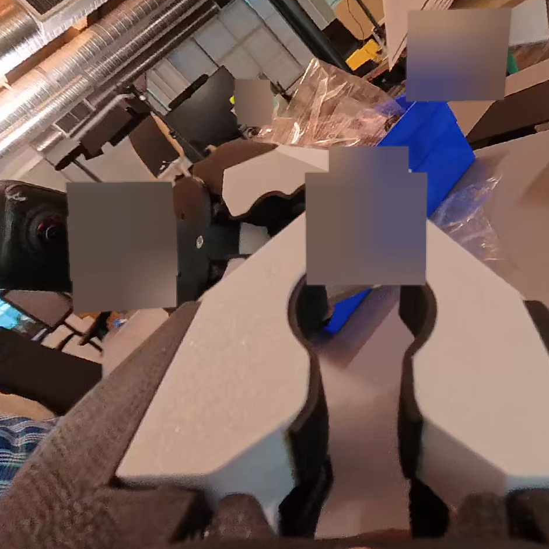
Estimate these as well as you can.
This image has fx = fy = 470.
How much further from the lens than the spot at (170, 448) is the spot at (473, 279)?
A: 3.8 centimetres
B: 2.3 centimetres

B: 2.3 centimetres

How far does the camera sit from the spot at (245, 312)?
A: 15.2 centimetres
B: 9.4 centimetres

B: 9.4 centimetres

Quick one: depth of the spot at (509, 302)?
A: 17.0 centimetres
B: 8.7 centimetres
C: 4.4 centimetres
D: 2.3 centimetres

B: 8.7 centimetres

For this image, determine the depth of the spot at (298, 319).
A: 1.1 centimetres
B: 9.5 centimetres
C: 4.6 centimetres
D: 2.2 centimetres

B: 9.5 centimetres

Is the spot at (516, 505) more than 4.6 centimetres from where the picture was taken?
A: No
B: Yes

B: Yes

Depth of the spot at (520, 502) from the viewer?
A: 5.8 centimetres
B: 2.9 centimetres
C: 1.4 centimetres

A: 5.8 centimetres

